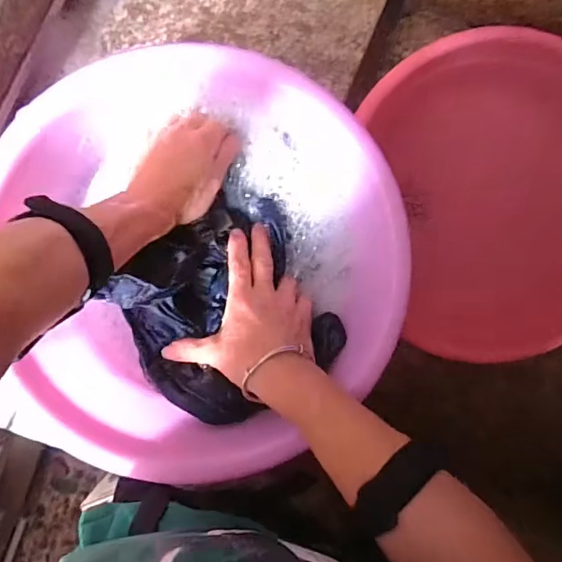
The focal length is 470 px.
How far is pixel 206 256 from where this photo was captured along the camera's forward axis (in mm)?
431

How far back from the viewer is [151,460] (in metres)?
0.368

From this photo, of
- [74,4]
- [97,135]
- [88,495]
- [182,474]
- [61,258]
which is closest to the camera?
[61,258]

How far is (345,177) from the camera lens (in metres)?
0.415

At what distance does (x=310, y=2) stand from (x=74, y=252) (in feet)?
1.278

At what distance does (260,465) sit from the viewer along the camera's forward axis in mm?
383

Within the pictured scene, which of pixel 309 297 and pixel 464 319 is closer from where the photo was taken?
pixel 309 297

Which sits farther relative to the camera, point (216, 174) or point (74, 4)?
point (74, 4)

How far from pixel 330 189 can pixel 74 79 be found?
22.7cm

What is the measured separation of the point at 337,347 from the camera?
0.407 metres

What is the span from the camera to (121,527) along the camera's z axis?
40.1 centimetres

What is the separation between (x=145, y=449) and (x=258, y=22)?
42.7 centimetres

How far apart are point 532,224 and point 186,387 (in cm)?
49.7

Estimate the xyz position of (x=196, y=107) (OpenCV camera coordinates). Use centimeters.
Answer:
(-7.3, -15.0, 40.9)

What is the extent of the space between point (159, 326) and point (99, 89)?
20.2cm

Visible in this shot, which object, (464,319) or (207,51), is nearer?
(207,51)

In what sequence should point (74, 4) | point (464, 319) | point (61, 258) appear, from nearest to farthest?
point (61, 258), point (74, 4), point (464, 319)

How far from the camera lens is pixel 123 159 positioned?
1.394 feet

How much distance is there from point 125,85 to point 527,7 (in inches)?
17.47

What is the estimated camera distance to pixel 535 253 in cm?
61.0

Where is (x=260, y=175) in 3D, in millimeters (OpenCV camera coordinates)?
(-19, -97, 432)

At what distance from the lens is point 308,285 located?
0.447m

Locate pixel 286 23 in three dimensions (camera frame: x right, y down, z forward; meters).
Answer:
(0.006, -0.273, 0.495)
